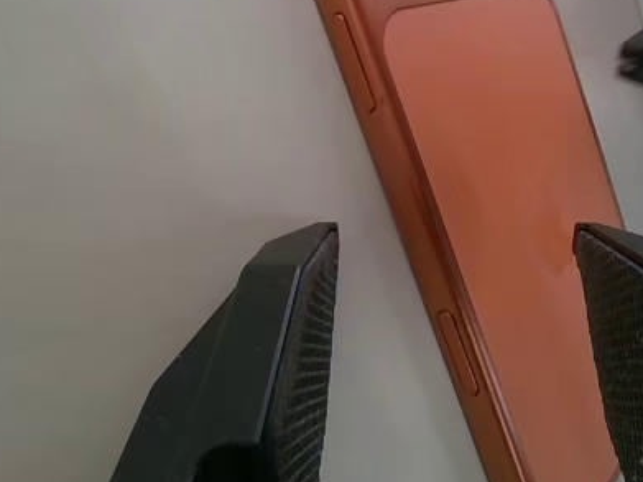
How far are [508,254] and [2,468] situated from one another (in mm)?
92

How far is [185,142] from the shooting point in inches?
3.80

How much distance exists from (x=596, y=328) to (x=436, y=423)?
0.038 metres

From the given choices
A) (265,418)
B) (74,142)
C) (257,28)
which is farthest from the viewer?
(257,28)

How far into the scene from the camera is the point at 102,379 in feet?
0.278

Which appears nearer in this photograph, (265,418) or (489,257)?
(265,418)

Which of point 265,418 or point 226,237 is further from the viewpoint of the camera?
point 226,237

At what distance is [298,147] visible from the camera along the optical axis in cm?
11.1

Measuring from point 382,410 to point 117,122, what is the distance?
0.211ft

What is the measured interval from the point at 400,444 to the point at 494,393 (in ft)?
0.066

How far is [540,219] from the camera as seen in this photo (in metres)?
0.139

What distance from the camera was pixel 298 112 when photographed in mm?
112

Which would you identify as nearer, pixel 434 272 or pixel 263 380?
pixel 263 380

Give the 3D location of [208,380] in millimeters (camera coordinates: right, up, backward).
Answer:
(-11, -14, -68)

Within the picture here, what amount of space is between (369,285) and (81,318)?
0.050 metres

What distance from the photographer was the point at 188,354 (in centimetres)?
7.2

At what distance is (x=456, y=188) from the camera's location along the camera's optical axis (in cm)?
12.1

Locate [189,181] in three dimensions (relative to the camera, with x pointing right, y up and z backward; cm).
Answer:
(-1.9, 0.9, -9.6)

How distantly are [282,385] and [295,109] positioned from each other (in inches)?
2.32

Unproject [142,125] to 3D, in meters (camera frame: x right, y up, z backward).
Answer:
(-0.025, 0.016, -0.093)

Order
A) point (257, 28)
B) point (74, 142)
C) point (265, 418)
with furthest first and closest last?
point (257, 28), point (74, 142), point (265, 418)

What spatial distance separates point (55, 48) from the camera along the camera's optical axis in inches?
3.42

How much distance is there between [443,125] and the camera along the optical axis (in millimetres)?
122
